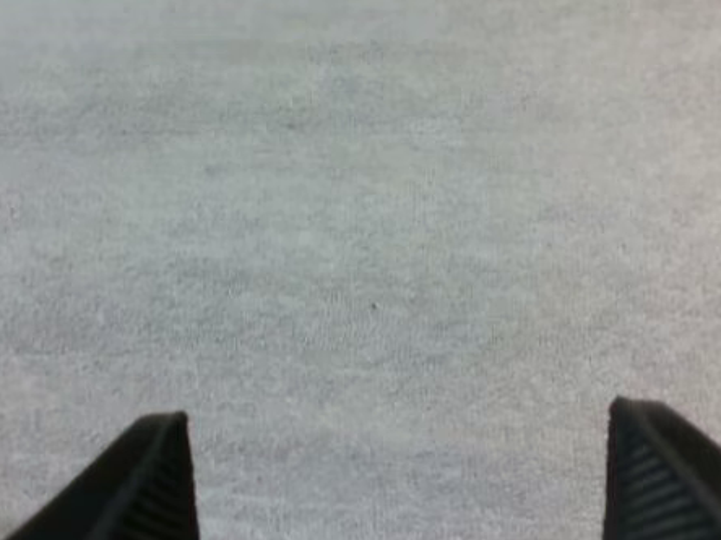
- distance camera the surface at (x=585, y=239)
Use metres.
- It's roughly 0.450 meters from the lens.
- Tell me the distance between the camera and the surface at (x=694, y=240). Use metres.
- Approximately 0.441 meters.
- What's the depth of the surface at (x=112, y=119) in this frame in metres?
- 0.567 meters or so.
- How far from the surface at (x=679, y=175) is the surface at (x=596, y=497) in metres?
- Looks like 0.187 meters.
